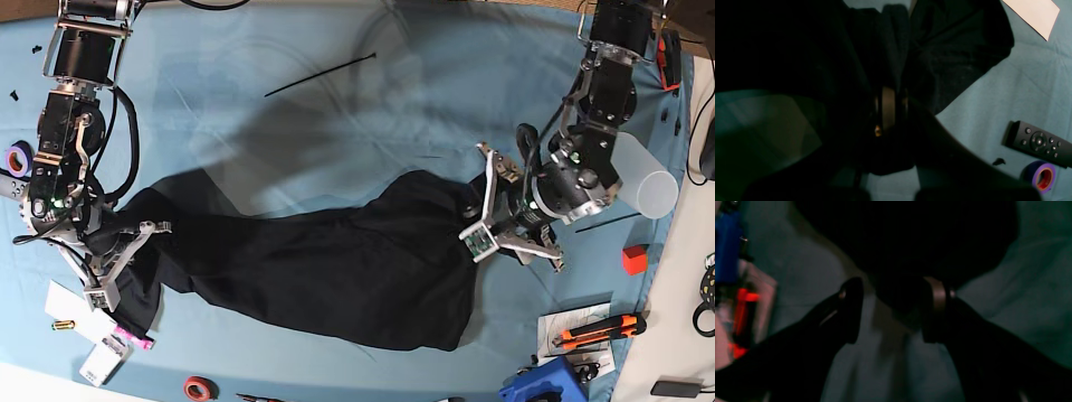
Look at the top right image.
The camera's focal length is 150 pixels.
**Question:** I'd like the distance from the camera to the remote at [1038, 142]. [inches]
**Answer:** 8.9 in

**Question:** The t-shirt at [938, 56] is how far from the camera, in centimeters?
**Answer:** 19.6 cm

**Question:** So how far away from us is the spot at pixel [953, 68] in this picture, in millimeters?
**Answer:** 212 mm

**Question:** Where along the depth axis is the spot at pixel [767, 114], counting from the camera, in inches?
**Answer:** 6.7 in

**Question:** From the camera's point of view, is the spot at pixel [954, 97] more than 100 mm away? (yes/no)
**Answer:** yes

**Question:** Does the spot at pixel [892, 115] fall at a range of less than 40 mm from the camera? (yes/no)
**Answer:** no

